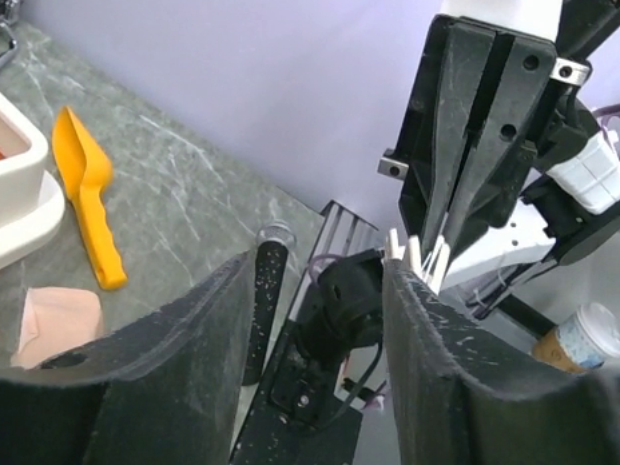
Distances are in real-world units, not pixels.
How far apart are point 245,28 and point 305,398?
0.494m

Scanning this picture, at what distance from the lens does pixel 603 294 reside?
92.4cm

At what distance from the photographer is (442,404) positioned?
0.056 metres

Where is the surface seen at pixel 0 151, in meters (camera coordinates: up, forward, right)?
(0.065, 0.426, -0.247)

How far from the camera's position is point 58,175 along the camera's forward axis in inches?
23.99

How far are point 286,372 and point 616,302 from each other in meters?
0.678

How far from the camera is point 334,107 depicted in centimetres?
76.0

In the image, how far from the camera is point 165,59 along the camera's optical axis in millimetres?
778

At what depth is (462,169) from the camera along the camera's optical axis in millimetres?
238

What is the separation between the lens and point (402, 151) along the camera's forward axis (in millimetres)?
292

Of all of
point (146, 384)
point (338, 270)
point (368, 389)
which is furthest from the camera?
point (368, 389)

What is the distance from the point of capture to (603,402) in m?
0.032

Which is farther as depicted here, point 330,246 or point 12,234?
point 330,246

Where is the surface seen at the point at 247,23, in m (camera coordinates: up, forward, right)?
(0.291, 0.717, -0.086)

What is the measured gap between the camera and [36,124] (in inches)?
25.31

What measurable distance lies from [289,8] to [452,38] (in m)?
0.513

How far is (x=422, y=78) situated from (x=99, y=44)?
68.1cm

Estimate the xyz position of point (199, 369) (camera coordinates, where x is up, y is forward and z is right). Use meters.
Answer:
(-0.022, 0.088, -0.018)

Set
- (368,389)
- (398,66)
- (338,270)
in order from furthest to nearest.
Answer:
(398,66) → (368,389) → (338,270)

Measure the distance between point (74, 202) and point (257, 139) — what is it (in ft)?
1.051

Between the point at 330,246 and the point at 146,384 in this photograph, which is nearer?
the point at 146,384

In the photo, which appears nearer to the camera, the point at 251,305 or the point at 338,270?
the point at 251,305

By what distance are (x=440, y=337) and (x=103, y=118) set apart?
2.341ft
